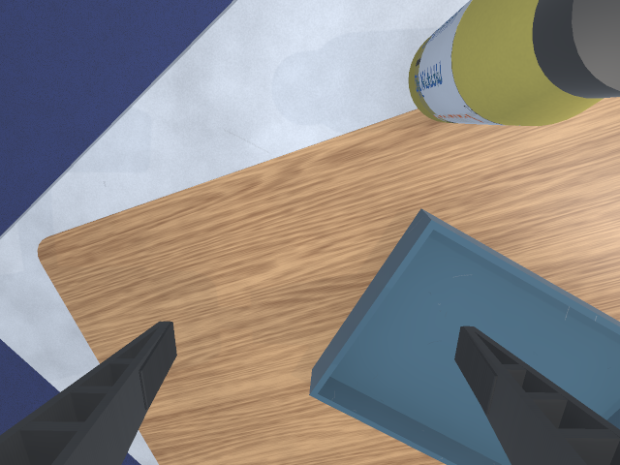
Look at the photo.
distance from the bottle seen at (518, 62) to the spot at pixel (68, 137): 135.1 cm.
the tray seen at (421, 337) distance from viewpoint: 20.8 cm.
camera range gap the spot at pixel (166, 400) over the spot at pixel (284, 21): 7.3 cm.
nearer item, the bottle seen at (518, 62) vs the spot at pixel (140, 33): The bottle seen at (518, 62).
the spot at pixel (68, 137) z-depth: 113.0 cm.
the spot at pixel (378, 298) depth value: 18.2 cm.
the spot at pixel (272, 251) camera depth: 20.3 cm.
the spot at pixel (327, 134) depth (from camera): 18.3 cm.
